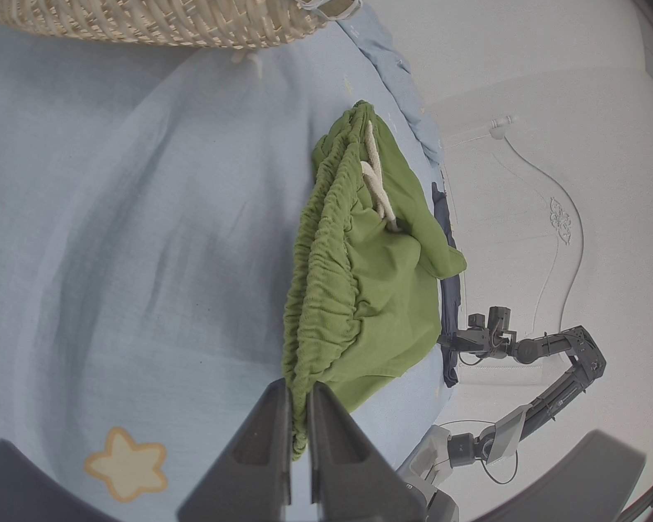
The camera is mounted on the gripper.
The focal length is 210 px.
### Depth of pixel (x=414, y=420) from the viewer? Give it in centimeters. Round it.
31 cm

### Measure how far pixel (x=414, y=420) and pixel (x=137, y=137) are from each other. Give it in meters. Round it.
0.47 m

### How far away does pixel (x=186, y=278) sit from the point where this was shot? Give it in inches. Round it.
3 in

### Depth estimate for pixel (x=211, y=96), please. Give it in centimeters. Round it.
9 cm

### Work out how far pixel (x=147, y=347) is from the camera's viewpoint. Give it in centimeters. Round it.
6 cm

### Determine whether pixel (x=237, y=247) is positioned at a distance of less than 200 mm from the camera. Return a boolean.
true

